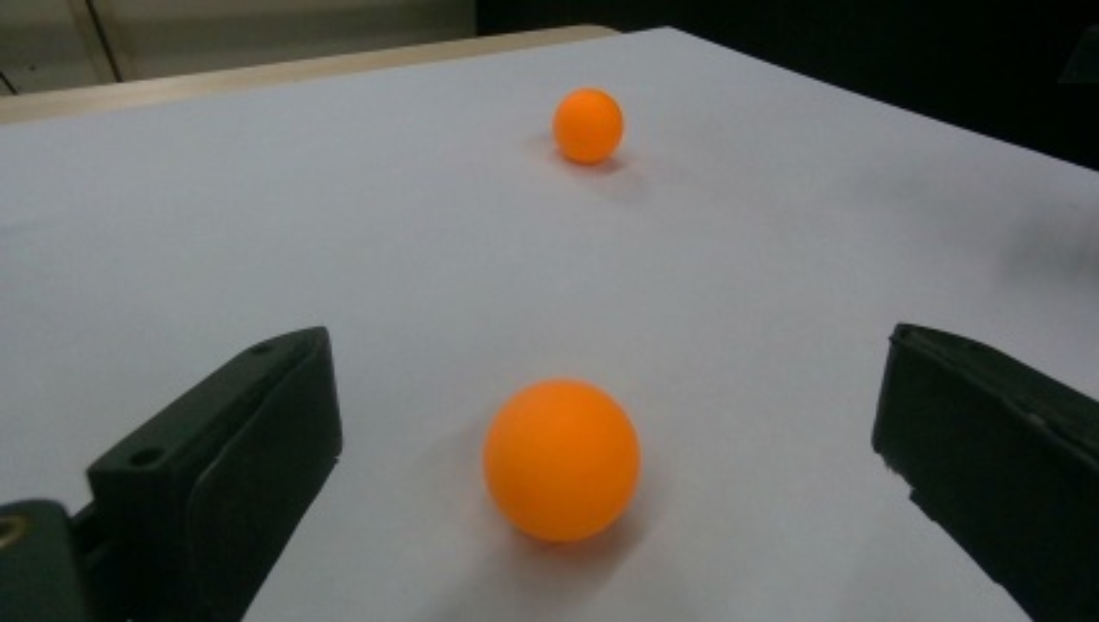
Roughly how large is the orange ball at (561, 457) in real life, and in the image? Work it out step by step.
Real span ≈ 3.8 cm
Edges: (561, 379), (561, 540)
Span in pixels = 540 - 379 = 161 px
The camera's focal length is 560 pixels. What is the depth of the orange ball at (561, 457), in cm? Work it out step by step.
Depth = focal length · real span / span in pixels = 560 · 3.8 / 161 = 13.2 cm
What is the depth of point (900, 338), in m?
0.08
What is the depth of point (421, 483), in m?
0.16
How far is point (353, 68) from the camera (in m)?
0.43
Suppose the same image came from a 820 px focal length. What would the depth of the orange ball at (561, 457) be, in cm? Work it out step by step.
Depth = focal length · real span / span in pixels = 820 · 3.8 / 161 = 19.4 cm
